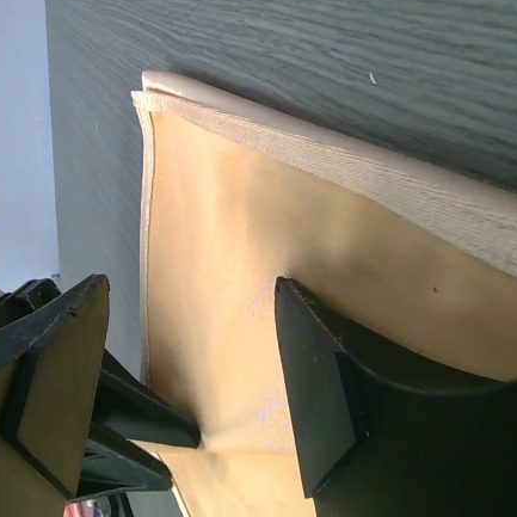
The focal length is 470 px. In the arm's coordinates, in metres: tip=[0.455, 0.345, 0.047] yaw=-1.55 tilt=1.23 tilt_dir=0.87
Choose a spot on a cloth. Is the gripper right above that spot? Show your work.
Cloth: pixel (455, 266)
Going straight down, the gripper lands at: (269, 275)
Error right in the picture ≈ 0.069 m
Error up in the picture ≈ 0.022 m
Picture right, in the arm's axes = (cos(yaw), sin(yaw)) = (cos(-1.55), sin(-1.55)) = (0.021, -1.000)
Picture up, in the arm's axes = (-sin(yaw), cos(yaw)) = (1.000, 0.021)
Move = error right × picture right + error up × picture up = 0.069 × (0.021, -1.000) + 0.022 × (1.000, 0.021) = (0.023, -0.069) m
Goal = tip + move = (0.455, 0.345) + (0.023, -0.069) = (0.478, 0.276) m
Distance to move = √(0.023² + (-0.069)²) = 0.073 m
Lined up (within 0.02 m)? 0.073 ≥ 0.02, so no
